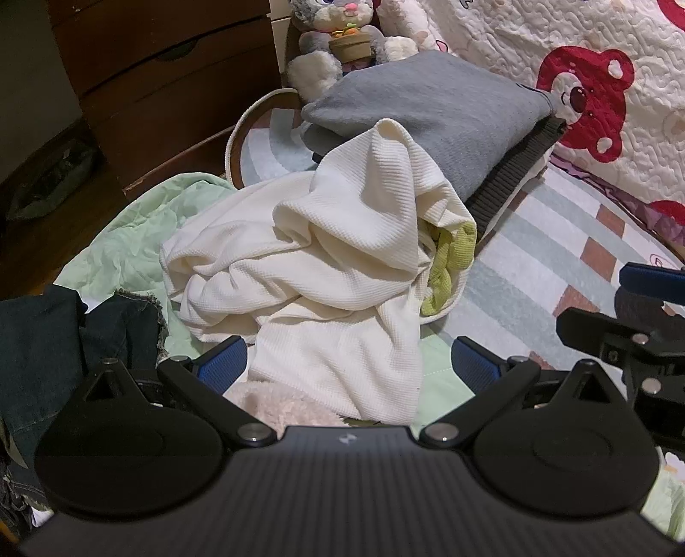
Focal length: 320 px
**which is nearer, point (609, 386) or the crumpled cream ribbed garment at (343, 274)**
Point (609, 386)

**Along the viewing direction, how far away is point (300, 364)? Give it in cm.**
About 25.9 cm

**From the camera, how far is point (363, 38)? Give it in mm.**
About 549 mm

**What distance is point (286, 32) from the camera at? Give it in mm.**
About 642 mm

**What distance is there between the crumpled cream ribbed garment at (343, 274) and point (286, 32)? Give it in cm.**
About 71.8 cm

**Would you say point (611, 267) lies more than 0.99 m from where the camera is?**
No

